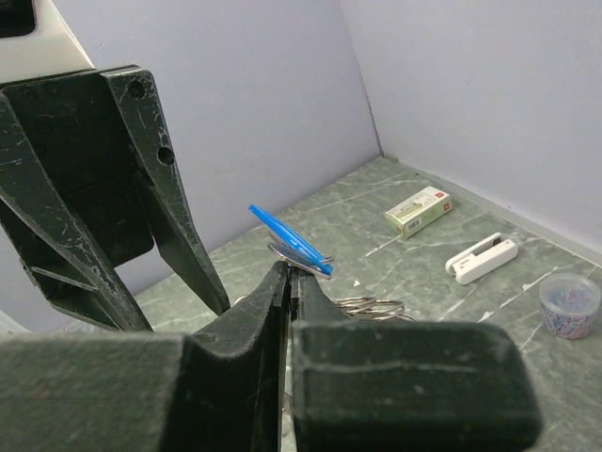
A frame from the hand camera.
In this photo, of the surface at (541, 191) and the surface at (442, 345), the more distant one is the surface at (541, 191).
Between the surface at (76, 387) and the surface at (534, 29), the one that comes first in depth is the surface at (76, 387).
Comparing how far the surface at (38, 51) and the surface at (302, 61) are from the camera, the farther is the surface at (302, 61).
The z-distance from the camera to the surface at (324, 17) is 76.4 cm.
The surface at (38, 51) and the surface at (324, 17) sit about 71.7 cm from each other.
